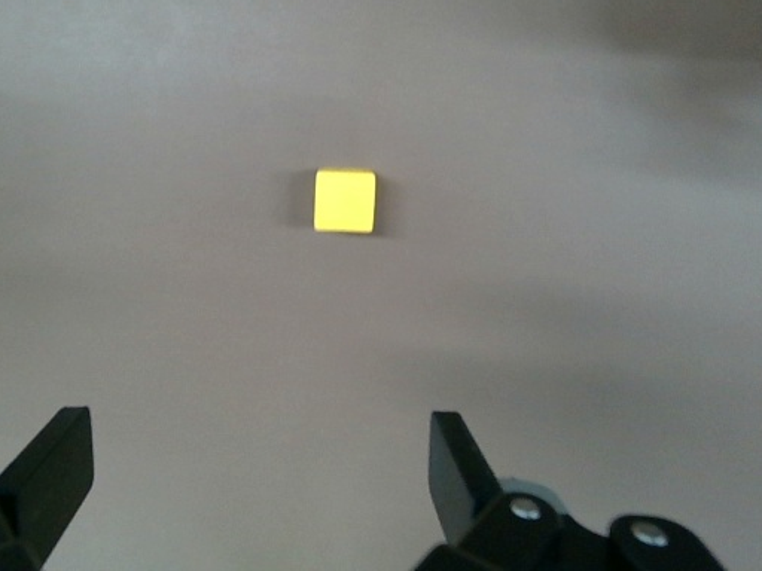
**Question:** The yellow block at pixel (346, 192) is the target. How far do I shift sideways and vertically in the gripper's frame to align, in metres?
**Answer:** Right 0.048 m, up 0.043 m.

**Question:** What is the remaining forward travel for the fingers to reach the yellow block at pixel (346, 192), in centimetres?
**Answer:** 32.1 cm.

